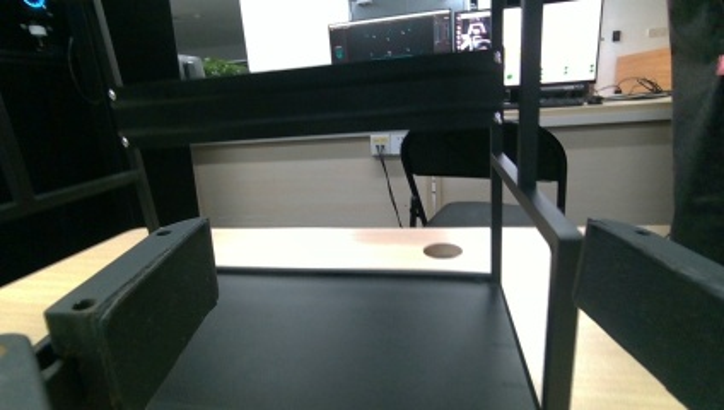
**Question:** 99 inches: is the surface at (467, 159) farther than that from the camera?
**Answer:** no

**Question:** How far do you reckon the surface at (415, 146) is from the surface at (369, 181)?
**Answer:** about 563 millimetres

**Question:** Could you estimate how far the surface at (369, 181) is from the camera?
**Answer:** about 1684 millimetres

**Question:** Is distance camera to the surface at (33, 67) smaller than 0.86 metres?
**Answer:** no

